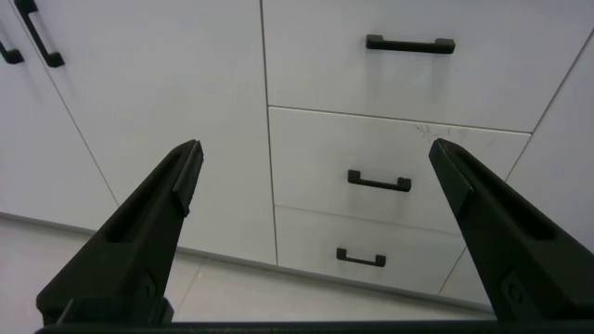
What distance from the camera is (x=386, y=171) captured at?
0.508m

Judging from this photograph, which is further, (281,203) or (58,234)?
(58,234)

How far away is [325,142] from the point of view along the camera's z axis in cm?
49.5

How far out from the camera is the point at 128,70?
0.488 meters

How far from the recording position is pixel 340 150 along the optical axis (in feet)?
1.637

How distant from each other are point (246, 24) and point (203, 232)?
0.484 meters

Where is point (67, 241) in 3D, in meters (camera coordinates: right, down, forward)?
(-0.689, 0.206, 0.906)

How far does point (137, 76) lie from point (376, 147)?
0.401 meters

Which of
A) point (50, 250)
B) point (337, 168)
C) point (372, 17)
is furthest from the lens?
point (50, 250)

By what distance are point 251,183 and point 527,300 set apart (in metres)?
0.526

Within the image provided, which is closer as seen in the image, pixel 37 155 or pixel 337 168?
pixel 337 168

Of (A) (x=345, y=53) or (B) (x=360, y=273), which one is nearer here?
(A) (x=345, y=53)

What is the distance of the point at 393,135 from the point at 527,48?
0.187 m

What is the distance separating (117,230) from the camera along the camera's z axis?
0.279ft

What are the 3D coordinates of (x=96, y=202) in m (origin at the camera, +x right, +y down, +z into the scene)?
(-0.491, 0.073, 0.738)

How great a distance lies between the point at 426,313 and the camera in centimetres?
75.0

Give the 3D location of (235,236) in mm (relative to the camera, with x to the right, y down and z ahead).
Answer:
(-143, 146, 699)

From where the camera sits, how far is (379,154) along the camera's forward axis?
0.490 metres

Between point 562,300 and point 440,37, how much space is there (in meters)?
0.380

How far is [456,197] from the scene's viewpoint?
0.111m

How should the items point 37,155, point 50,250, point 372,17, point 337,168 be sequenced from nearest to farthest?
point 372,17 → point 337,168 → point 37,155 → point 50,250

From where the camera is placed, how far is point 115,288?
0.223ft

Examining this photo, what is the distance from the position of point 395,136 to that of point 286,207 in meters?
0.255
